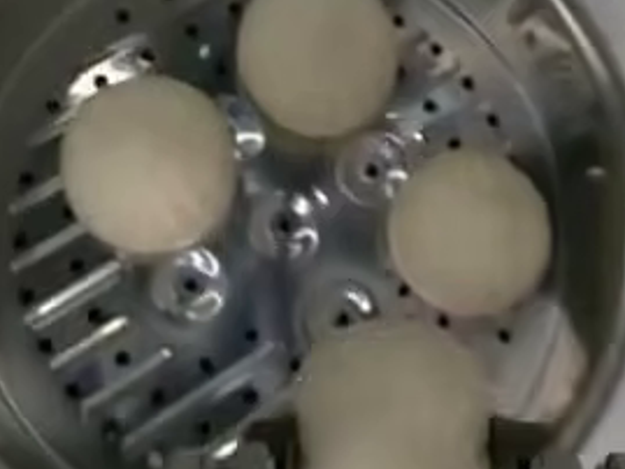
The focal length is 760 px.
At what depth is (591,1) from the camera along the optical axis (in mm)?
569

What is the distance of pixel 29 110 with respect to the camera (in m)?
0.352

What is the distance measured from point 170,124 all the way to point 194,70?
0.058 metres

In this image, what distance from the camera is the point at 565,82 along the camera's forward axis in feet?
1.085

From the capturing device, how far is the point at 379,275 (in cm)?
35.9

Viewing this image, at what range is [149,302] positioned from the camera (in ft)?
1.143

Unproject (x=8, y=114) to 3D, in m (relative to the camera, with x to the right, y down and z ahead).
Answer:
(-0.135, -0.053, 0.347)

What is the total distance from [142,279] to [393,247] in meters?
0.115

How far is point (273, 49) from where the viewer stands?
33.5cm

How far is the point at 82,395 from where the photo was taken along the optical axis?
33.8 centimetres

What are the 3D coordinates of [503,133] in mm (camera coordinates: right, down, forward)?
(93, -49, 365)

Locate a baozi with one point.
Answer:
[400,412]

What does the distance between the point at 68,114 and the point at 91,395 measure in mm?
130

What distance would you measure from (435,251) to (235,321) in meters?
0.097

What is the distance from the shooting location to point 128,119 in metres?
0.320
